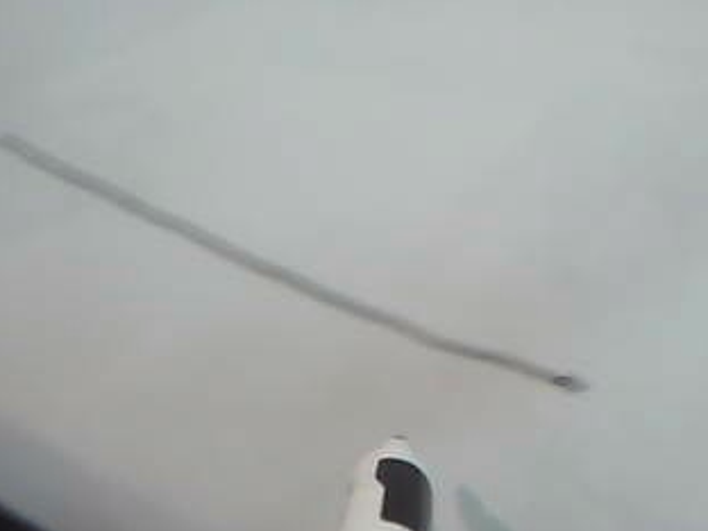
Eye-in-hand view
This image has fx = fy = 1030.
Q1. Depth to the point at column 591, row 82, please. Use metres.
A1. roughly 0.172 m

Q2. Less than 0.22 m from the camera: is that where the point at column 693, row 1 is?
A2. yes

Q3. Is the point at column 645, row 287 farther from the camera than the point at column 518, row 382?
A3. no

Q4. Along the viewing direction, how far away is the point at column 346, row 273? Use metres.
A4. roughly 0.238 m

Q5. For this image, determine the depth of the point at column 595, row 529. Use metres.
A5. roughly 0.226 m

